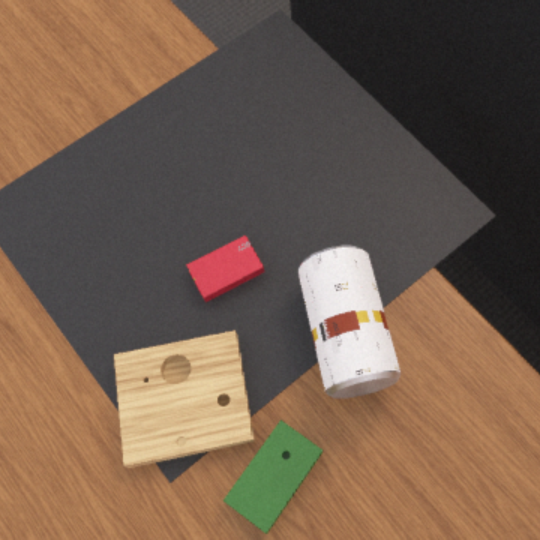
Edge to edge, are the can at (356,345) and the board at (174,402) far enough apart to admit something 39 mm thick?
yes
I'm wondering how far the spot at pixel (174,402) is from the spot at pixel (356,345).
about 170 mm
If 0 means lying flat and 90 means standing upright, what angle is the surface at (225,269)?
about 0°
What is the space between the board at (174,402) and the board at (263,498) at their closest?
about 10 mm
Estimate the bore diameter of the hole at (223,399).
about 11 mm
